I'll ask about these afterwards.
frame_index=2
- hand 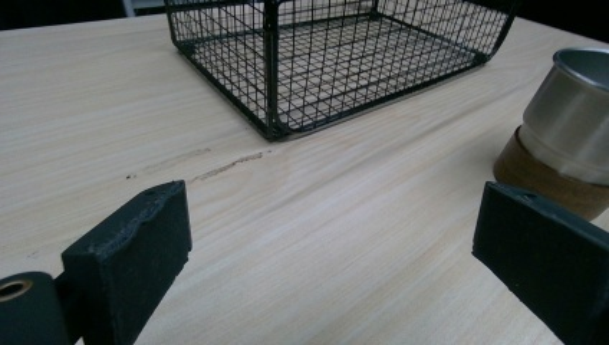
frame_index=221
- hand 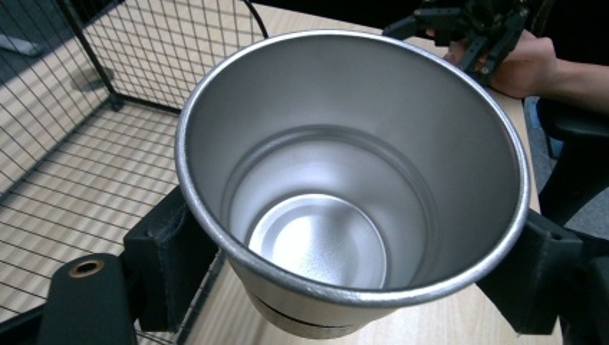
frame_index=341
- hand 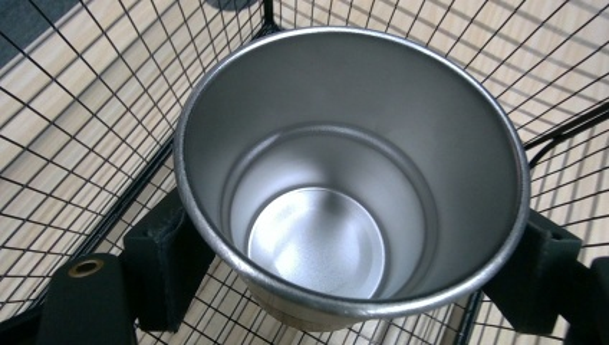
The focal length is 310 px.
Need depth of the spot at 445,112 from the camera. About 81 millimeters from the camera.
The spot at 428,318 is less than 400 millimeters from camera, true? Yes
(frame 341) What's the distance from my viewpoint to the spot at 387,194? The spot at 387,194 sits about 111 millimeters away.
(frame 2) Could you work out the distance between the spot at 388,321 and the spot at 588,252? Straight line: 100 millimeters.
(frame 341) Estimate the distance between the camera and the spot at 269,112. It's 92 millimeters away.
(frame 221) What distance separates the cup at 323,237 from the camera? I'd estimate 132 millimeters.
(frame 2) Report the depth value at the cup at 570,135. Close to 170 millimeters.
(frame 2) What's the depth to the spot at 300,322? It's roughly 142 millimeters from the lens.
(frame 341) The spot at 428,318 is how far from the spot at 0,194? I'd say 264 millimeters.
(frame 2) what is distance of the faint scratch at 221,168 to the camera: That's 214 millimeters.
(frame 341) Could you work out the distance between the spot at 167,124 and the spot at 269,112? I'd say 142 millimeters.
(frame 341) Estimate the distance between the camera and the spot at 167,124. Somewhere near 207 millimeters.
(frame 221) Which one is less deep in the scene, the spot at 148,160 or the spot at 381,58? I'd say the spot at 381,58.
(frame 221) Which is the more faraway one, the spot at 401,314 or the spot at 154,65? My answer is the spot at 154,65.
